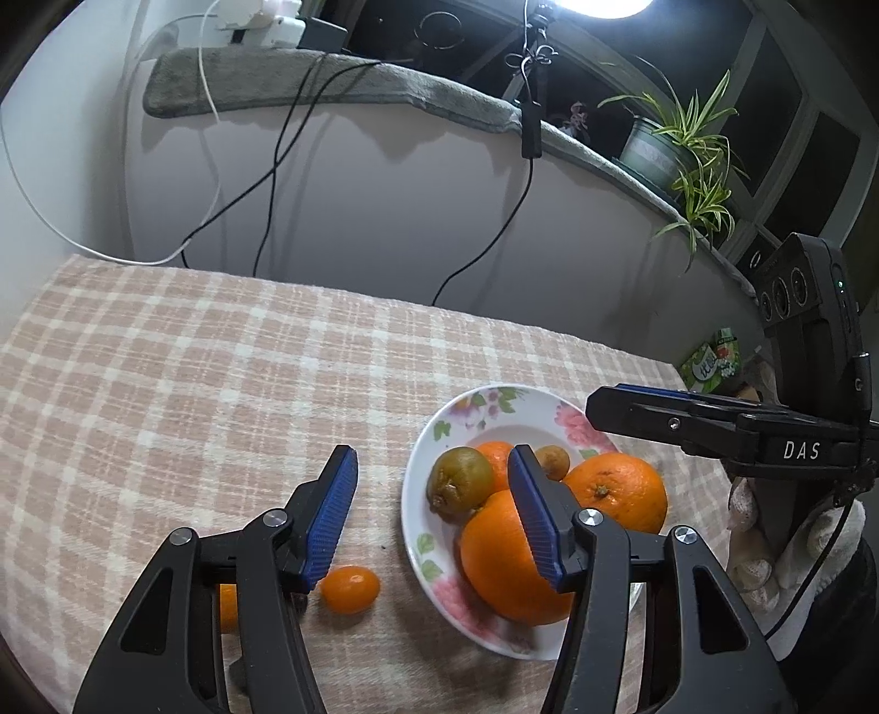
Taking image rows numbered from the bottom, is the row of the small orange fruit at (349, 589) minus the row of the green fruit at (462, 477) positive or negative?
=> negative
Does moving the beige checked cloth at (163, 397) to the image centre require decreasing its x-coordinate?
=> no
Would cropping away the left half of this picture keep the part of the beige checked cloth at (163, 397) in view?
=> no
